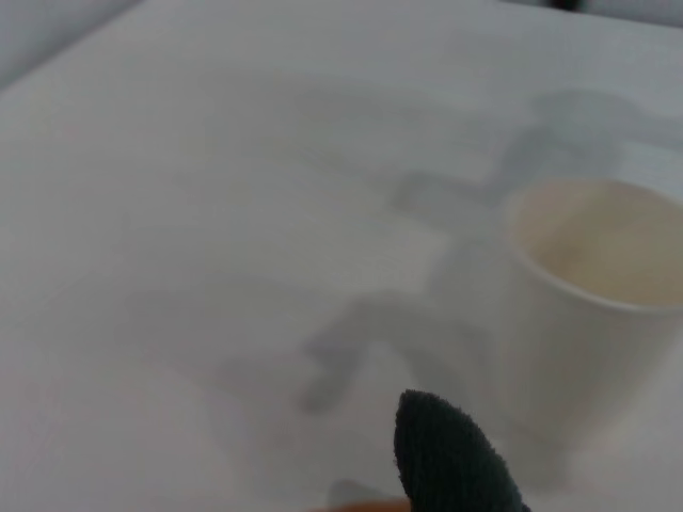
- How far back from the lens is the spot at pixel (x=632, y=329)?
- I'd say 0.197 m.
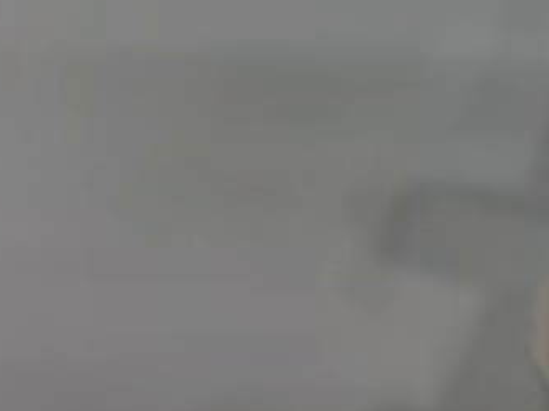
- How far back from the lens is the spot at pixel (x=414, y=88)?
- I'd say 0.441 m.
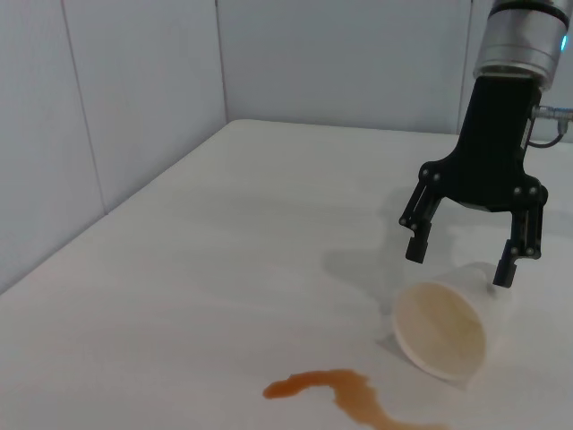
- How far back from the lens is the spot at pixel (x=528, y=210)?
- I'd say 0.390 m.
